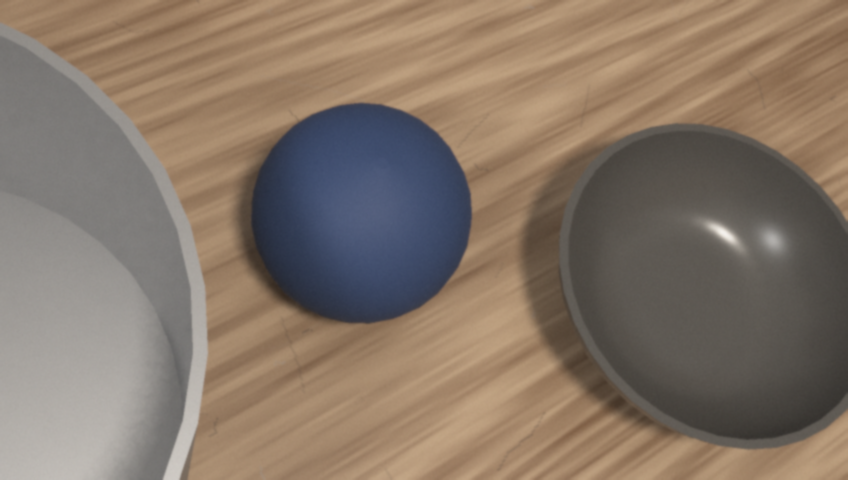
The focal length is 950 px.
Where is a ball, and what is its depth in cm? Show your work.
Pixel: (361, 213)
Opposite edges: (251, 213), (471, 213)
Span in the image = 471 - 251 = 220 px
Physical span ~ 6.4 cm
Distance from the camera = focal length * physical span / span in the image = 950 * 6.4 / 220 = 27.6 cm
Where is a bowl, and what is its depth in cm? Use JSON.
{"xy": [710, 285], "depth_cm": 34.1}
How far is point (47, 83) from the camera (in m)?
0.225
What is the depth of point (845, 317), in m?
0.324
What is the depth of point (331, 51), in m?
0.348
